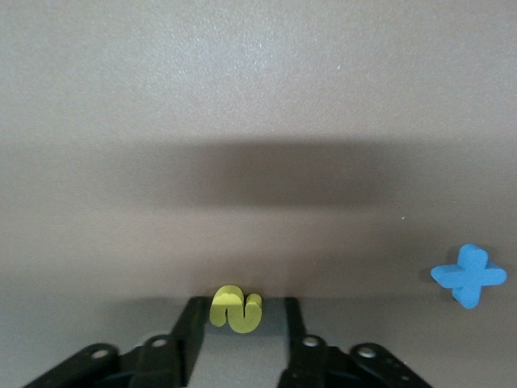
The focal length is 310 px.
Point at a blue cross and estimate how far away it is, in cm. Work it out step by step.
Pixel: (468, 276)
Endpoints: (452, 292), (488, 254)
Size in pixels = √((488 − 452)² + (292 − 254)²) = 52 px
True size ≈ 2.5 cm
Depth = focal length × true size ÷ size in pixels = 310 × 2.5 ÷ 52 = 14.9 cm
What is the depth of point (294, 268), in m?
0.150
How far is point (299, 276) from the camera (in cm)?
15.1
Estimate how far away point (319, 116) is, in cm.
13.1
